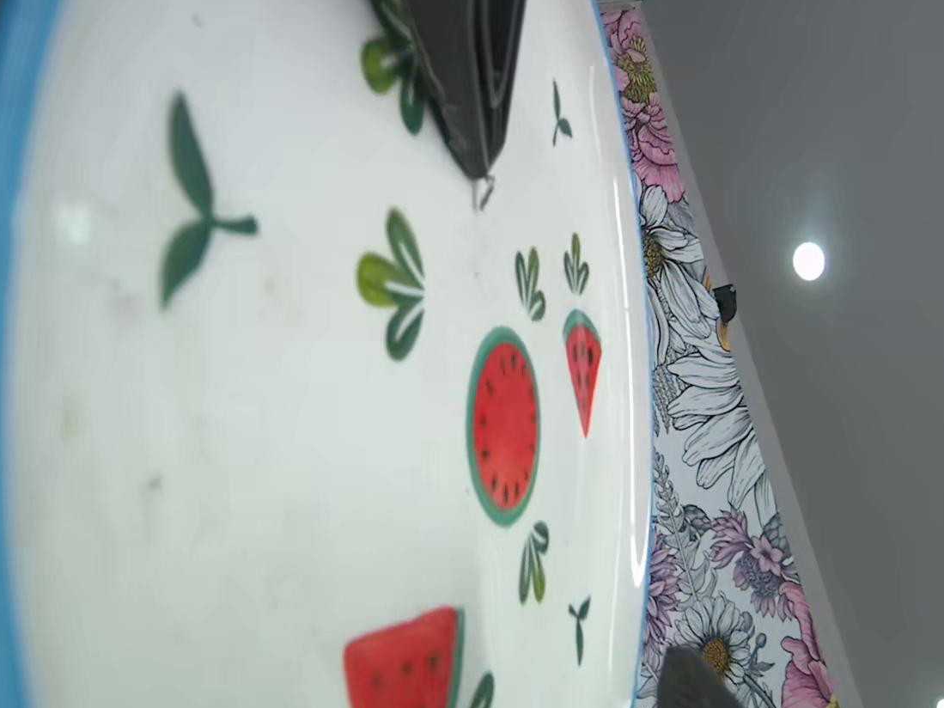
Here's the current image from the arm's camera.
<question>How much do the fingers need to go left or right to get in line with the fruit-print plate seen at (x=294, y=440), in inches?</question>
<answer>Should be 0.8 inches left.</answer>
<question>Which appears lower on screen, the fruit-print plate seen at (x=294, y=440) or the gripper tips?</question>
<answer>In the frame, the gripper tips appear lower than the fruit-print plate seen at (x=294, y=440).</answer>
